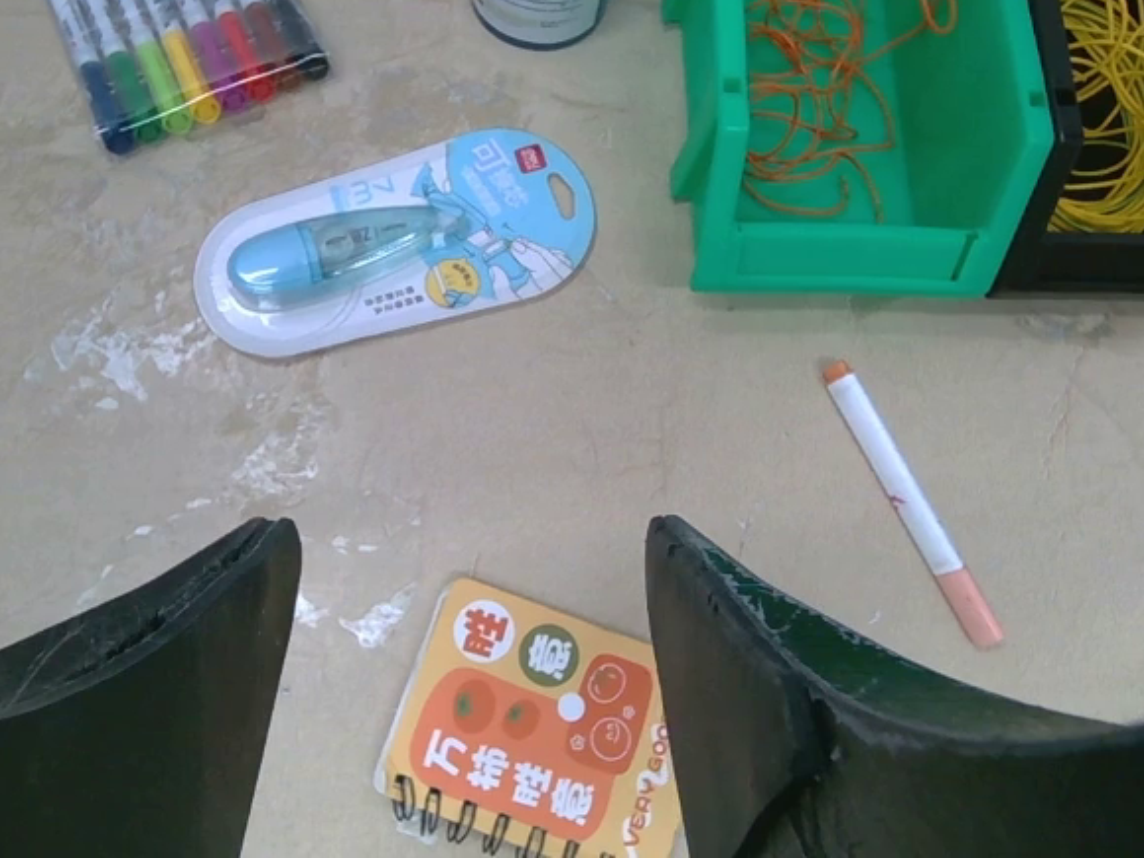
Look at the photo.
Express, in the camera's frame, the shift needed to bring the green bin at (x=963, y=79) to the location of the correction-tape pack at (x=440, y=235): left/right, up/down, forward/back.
Left by 20.9 centimeters / down by 6.0 centimeters / forward by 1.4 centimeters
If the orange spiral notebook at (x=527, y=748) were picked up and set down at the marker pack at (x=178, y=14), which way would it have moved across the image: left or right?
Left
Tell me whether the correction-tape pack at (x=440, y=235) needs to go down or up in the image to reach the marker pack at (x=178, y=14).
Up
